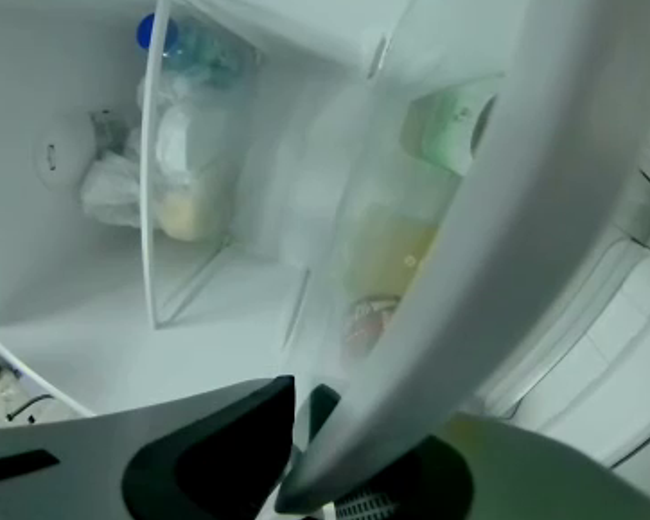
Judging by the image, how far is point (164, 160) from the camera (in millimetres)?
294

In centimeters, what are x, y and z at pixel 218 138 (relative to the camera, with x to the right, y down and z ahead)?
(-16.3, -18.5, 37.4)

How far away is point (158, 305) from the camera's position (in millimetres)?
387

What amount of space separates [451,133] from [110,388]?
17.87 inches

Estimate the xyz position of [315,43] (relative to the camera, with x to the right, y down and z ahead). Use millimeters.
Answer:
(-9, -281, 292)

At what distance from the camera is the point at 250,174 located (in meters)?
0.521

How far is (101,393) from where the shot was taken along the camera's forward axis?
9.79 inches

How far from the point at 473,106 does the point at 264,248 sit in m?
0.497

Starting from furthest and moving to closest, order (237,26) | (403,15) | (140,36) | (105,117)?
1. (105,117)
2. (237,26)
3. (140,36)
4. (403,15)

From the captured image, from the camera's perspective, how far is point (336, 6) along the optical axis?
0.551ft

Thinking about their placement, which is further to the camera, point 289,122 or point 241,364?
point 289,122

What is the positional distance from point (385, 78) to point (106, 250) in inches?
22.94

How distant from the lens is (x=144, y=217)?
259mm

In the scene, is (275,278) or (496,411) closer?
(496,411)

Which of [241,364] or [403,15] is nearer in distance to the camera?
[403,15]

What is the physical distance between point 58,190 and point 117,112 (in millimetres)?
175

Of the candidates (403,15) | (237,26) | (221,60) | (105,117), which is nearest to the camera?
(403,15)

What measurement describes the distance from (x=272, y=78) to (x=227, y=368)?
0.488 meters

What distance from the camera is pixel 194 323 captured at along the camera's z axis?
38.9 centimetres

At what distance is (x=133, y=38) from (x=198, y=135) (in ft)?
0.835

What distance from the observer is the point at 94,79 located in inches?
11.06

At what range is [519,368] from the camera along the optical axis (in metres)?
0.278

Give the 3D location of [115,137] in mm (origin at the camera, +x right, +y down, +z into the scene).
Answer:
(-361, -209, 366)
